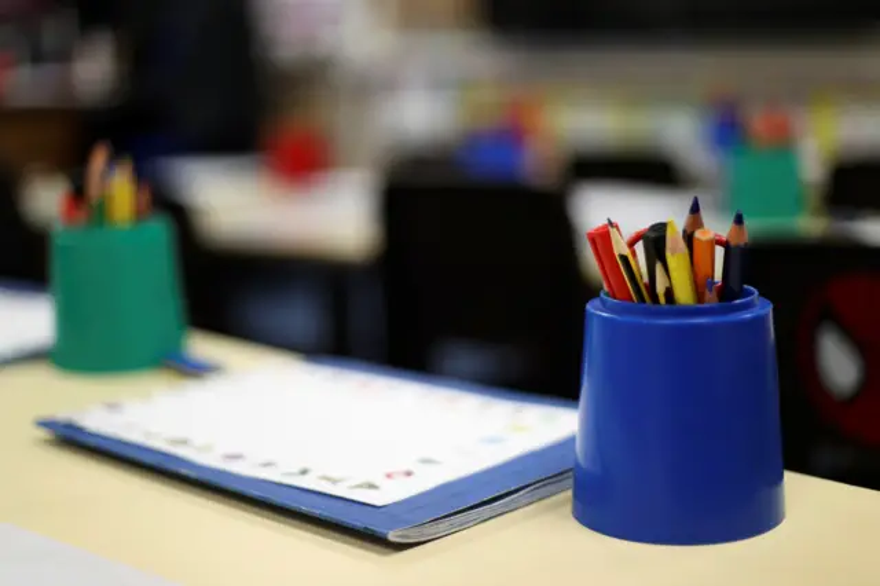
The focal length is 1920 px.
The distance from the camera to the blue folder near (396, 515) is 90.1 centimetres.
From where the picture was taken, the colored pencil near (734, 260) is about 89.9 centimetres away.
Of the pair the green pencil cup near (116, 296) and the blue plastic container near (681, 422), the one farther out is the green pencil cup.
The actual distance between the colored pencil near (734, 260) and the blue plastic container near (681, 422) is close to 8.2 centimetres.
